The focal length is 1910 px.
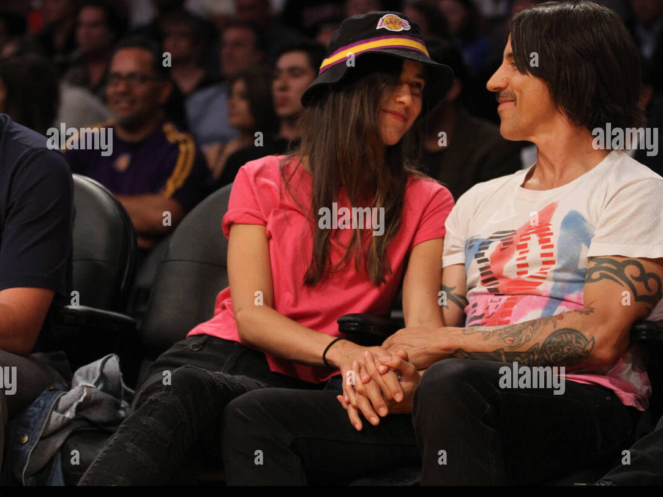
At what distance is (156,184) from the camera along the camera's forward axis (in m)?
7.44

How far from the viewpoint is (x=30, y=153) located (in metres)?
4.53

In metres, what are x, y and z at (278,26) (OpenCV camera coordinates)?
(-0.31, -1.29, 11.10)

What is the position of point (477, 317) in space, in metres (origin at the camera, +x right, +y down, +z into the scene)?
(0.33, 0.15, 4.25)

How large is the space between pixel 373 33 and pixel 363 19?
0.29ft

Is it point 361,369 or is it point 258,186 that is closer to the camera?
point 361,369

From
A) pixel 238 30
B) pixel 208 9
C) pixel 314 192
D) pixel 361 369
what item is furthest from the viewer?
pixel 208 9

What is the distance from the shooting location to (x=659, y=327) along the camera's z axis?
12.5 ft

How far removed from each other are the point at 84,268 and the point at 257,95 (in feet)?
10.2

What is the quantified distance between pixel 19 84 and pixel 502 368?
14.5ft

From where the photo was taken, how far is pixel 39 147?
4562mm

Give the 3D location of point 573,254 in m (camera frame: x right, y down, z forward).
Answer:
(0.51, 0.01, 4.05)

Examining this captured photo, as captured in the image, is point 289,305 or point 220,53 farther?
point 220,53

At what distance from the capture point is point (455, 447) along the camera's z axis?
10.9 feet

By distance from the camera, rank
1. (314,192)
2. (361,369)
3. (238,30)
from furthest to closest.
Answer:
(238,30) → (314,192) → (361,369)

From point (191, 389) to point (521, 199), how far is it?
105 cm

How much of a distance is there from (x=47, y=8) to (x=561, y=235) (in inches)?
322

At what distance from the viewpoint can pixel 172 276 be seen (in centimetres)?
500

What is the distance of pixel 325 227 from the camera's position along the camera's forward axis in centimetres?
447

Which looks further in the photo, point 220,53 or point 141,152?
point 220,53

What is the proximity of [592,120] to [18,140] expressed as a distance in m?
1.38

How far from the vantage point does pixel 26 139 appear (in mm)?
4625

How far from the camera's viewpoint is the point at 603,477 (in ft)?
11.2
